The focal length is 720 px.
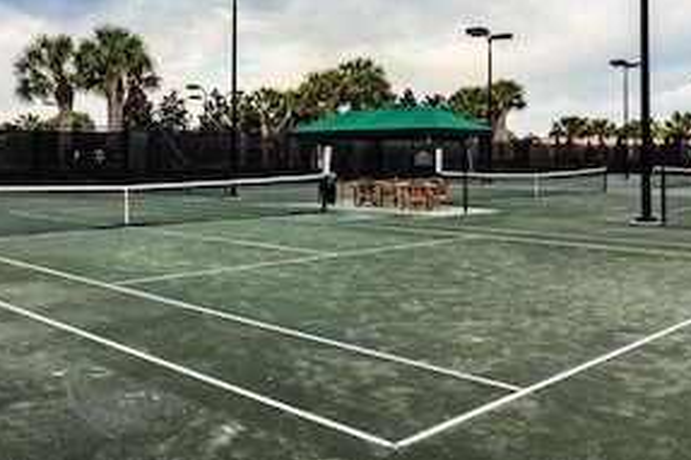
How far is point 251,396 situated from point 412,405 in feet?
3.63

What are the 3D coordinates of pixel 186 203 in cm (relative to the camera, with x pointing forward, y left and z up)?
(2381, 536, 94)

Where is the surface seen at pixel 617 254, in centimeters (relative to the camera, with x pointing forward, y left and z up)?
(1261, -456, -33)

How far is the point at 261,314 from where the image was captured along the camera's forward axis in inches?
304

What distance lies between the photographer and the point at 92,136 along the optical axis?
3246cm

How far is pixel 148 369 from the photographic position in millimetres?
5690

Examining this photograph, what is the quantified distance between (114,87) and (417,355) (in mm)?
40911

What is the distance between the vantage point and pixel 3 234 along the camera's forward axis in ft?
47.3

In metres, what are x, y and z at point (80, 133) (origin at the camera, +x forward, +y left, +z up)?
(31.71, 12.15, 4.42)

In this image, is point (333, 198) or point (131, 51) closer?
point (333, 198)

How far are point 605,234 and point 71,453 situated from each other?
43.4 feet

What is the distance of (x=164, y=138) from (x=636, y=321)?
30.6 m

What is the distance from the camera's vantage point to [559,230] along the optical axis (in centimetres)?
1623

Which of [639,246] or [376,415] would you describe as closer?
[376,415]

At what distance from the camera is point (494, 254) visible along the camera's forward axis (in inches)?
491

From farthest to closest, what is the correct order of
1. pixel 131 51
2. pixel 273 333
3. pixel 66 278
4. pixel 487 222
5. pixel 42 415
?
1. pixel 131 51
2. pixel 487 222
3. pixel 66 278
4. pixel 273 333
5. pixel 42 415

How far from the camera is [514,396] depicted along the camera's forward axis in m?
5.28

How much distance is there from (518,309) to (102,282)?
16.8 ft

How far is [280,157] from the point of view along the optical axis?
4023 centimetres

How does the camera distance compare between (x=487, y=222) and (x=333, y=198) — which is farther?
(x=333, y=198)

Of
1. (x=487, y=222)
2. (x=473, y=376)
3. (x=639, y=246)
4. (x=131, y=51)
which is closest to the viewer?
(x=473, y=376)

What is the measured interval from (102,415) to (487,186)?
32.9 metres

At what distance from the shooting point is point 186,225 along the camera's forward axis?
16.7 meters
